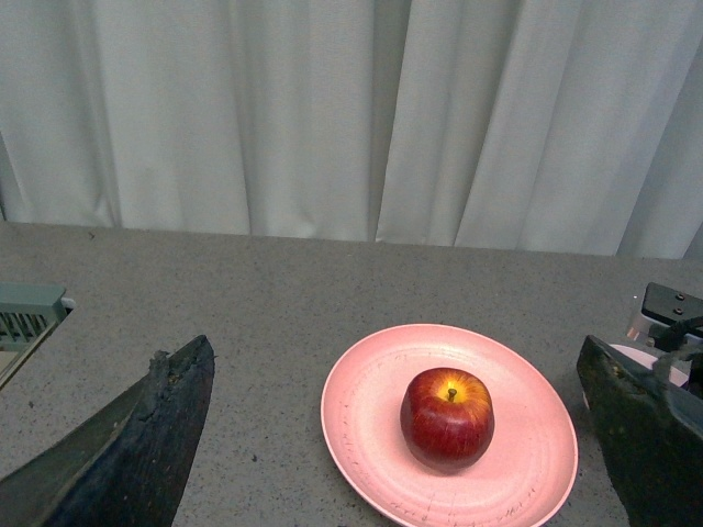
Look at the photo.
Query: If the goal is to move the gripper away from the plate at (519,483), is the correct sideways direction left or right?
Result: Left.
Query: Judging by the camera view, is the apple within 10 centimetres of the gripper's fingertips, straight-line? Answer yes or no.
Result: No.
Query: Should the gripper move up or down in the image if it needs to get closer to the plate at (519,483)?
Result: Down.
